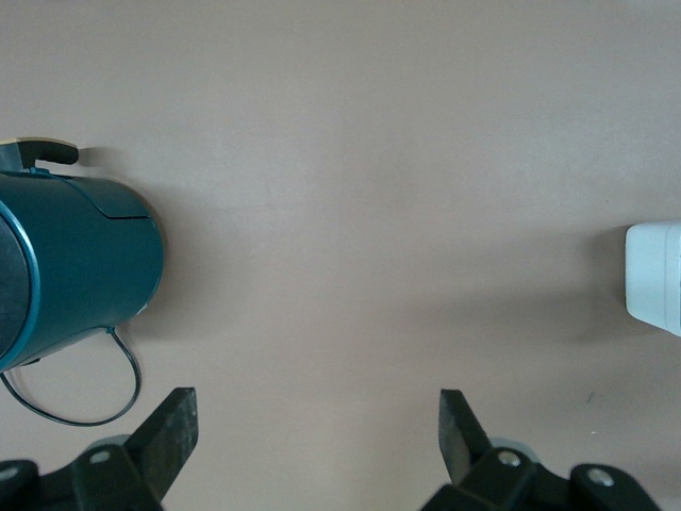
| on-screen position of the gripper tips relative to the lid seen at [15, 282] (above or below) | below |
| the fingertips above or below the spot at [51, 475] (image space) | above |
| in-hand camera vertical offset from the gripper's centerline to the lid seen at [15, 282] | up: 22 mm |
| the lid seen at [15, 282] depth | 383 mm |
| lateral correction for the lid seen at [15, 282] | left |
